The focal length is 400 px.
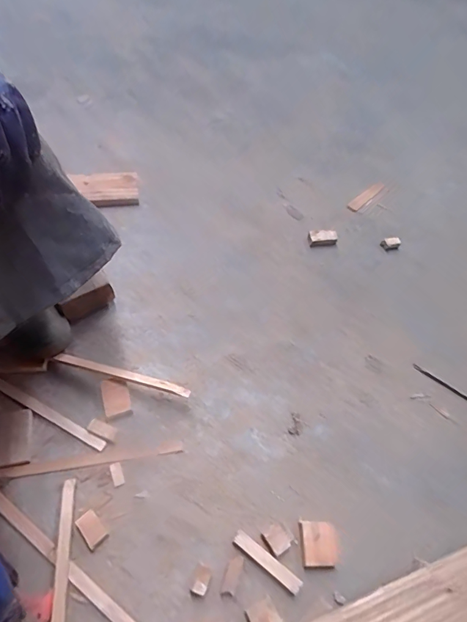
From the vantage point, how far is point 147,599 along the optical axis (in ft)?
1.795

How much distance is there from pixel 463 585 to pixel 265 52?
1605mm

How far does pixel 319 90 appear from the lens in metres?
1.347

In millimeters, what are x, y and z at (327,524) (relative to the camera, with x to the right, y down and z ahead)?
(140, 318, 599)

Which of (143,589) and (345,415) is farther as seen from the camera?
(345,415)

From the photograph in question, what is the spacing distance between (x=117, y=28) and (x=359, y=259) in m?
1.258

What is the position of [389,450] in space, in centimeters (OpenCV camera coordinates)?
(26.9, 24.0, 69.5)

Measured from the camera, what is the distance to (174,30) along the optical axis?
151.2 centimetres

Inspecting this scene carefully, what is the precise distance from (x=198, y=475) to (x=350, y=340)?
0.389 metres

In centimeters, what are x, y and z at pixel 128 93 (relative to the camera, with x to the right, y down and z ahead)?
(-32.1, -66.8, 123.5)

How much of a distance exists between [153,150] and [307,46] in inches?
30.24

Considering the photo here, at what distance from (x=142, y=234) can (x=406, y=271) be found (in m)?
0.599

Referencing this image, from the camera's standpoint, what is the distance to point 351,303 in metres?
0.863

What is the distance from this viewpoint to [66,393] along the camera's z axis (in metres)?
0.706

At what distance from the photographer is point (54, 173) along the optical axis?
0.438 m

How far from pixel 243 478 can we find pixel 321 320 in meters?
0.351

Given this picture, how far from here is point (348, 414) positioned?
2.366ft

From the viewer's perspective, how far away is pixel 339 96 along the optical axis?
1.400 metres

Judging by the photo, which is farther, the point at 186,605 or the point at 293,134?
the point at 293,134

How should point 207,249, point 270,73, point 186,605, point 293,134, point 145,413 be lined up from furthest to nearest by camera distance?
point 270,73 → point 293,134 → point 207,249 → point 145,413 → point 186,605

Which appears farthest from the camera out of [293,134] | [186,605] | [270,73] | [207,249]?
[270,73]

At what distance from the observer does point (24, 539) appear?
57.4cm
